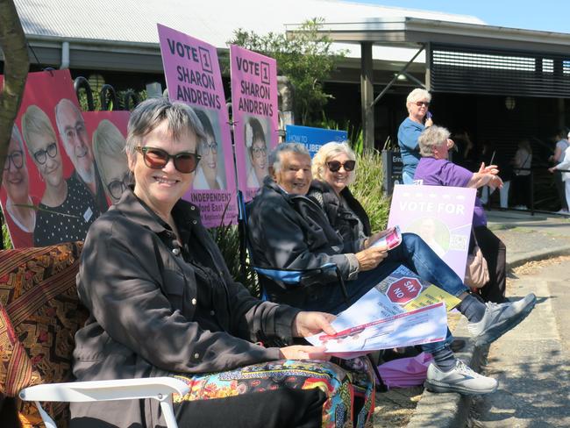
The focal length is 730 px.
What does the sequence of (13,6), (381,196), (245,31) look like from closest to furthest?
(13,6)
(381,196)
(245,31)

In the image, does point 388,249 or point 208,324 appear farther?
point 388,249

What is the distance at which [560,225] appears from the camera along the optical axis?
12.9 meters

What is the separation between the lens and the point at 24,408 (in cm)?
237

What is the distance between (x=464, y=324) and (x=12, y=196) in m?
3.85

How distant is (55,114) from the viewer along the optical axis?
354 centimetres

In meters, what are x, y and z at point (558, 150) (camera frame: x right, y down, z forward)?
(5.95, -1.38, 15.83)

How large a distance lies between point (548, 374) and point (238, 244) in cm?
237

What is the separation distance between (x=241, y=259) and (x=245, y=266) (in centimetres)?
13

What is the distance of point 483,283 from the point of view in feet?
18.7

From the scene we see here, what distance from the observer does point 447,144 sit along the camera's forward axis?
6.23 meters

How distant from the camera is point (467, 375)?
4227mm

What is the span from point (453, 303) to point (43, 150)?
7.52ft

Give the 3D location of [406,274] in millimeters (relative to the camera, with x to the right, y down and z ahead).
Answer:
(708, 350, 4238)

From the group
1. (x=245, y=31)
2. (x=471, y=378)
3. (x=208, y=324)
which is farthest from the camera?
(x=245, y=31)

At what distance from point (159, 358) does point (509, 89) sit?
13.6m

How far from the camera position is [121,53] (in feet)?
40.4

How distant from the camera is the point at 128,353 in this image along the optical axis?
247 centimetres

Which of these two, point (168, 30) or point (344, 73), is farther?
point (344, 73)

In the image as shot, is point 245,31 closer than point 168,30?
No

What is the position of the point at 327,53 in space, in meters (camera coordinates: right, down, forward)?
(0.77, -2.91, 13.20)

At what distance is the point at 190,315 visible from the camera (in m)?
2.67

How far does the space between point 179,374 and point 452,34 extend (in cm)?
1179
